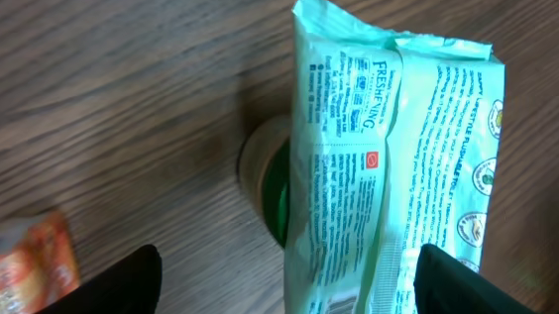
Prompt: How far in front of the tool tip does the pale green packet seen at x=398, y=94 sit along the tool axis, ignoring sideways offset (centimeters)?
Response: ~2.2cm

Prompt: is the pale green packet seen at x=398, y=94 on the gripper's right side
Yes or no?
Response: yes

